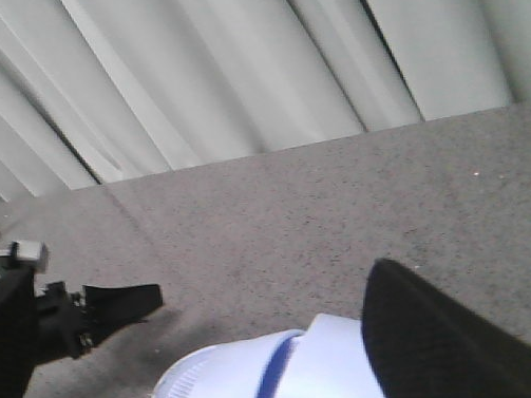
As the gripper's camera sees it, which way, up or down, to aim at the slipper at (292, 378)? Answer: Down
Depth of the slipper at (292, 378) from the viewer, in inches? Answer: 12.3in
Does aligning the hand with the slipper at (292, 378) involve moving right? (yes/no) Answer: Yes
